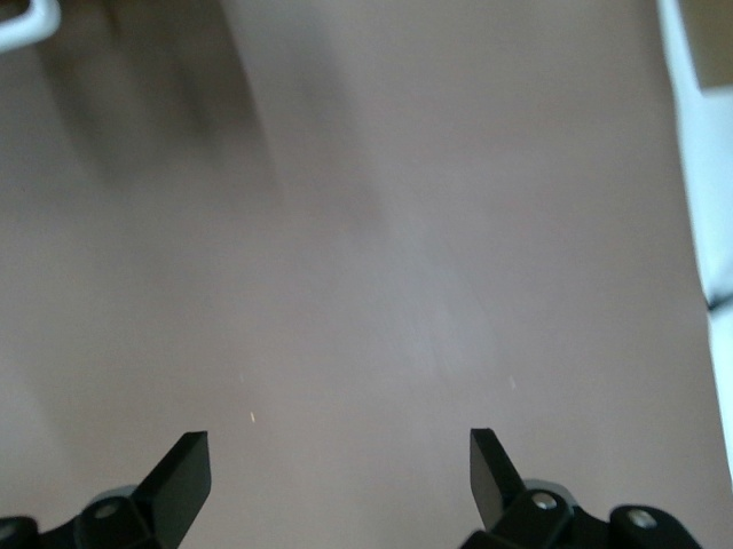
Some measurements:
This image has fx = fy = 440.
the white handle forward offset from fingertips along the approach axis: 115 mm
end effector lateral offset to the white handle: left by 179 mm
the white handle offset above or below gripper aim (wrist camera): up by 194 mm
